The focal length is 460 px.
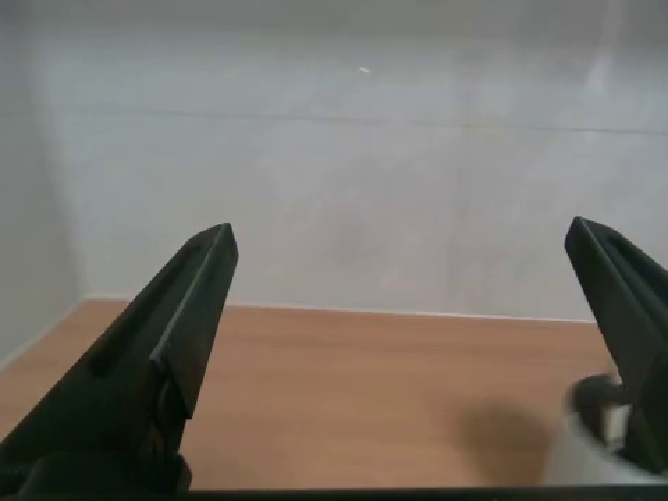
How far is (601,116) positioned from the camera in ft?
2.60

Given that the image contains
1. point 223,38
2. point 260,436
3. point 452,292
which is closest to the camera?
point 260,436

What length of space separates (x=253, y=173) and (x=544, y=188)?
0.57 meters

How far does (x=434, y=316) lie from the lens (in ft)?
3.11

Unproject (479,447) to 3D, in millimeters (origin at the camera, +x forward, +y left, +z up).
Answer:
(621, -206, -280)

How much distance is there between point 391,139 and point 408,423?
1.636 ft

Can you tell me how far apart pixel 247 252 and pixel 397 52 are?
48.8cm

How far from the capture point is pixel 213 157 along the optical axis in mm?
888

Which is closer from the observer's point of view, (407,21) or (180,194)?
(407,21)

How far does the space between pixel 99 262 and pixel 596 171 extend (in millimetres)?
1033

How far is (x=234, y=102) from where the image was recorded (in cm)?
84.1

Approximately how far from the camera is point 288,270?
0.98m

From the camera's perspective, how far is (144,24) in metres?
0.80

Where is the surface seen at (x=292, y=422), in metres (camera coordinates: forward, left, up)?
(0.661, 0.059, -0.251)

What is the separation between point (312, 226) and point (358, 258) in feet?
0.39

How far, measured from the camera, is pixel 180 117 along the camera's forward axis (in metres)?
0.86

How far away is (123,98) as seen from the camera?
85.7 cm

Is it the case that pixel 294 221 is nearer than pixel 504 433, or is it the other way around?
pixel 504 433

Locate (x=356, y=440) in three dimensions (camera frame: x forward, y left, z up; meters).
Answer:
(0.629, -0.033, -0.267)

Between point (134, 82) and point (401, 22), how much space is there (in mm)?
486

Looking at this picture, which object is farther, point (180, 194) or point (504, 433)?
point (180, 194)

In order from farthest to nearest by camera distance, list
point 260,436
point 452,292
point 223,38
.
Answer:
point 452,292, point 223,38, point 260,436

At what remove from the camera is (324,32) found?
780mm
